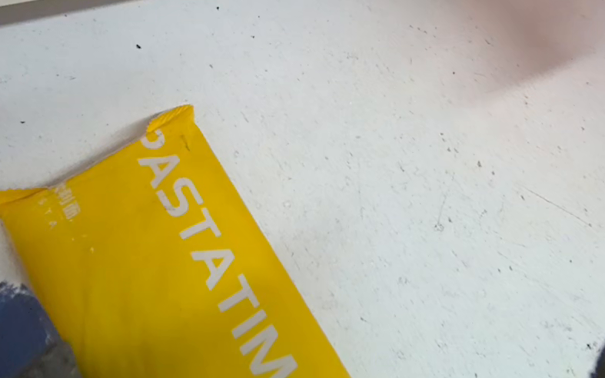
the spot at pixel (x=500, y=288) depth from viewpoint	274 mm
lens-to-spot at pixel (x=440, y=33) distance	360 mm
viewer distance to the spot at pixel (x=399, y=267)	264 mm
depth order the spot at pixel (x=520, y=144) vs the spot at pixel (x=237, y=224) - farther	the spot at pixel (x=520, y=144)
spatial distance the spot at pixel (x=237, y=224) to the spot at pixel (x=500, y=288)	142 mm
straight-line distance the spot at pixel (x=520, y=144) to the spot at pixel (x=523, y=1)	155 mm
